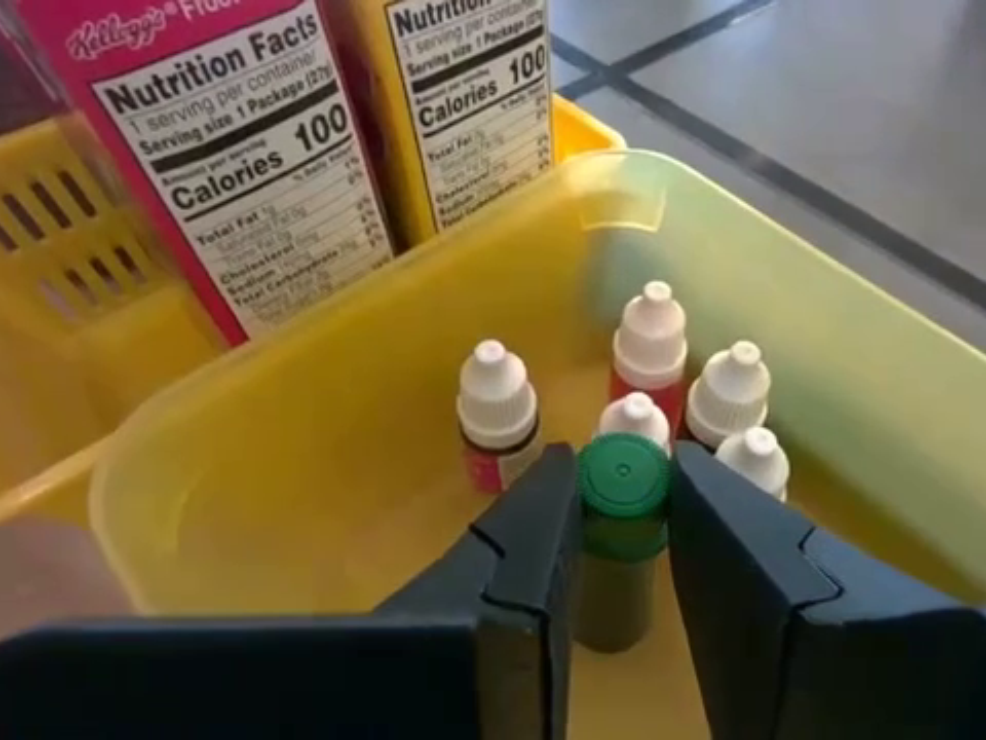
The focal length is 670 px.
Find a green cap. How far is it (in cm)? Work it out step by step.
Location: (623, 461)
Edge pixels: (624, 434), (624, 560)
Span in pixels = 560 − 434 = 126 px
Real span ≈ 2.0 cm
Distance from the camera = focal length × real span ÷ span in pixels = 670 × 2.0 ÷ 126 = 10.6 cm
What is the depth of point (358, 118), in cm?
12.8
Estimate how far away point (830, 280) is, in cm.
12.8
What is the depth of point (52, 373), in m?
0.17
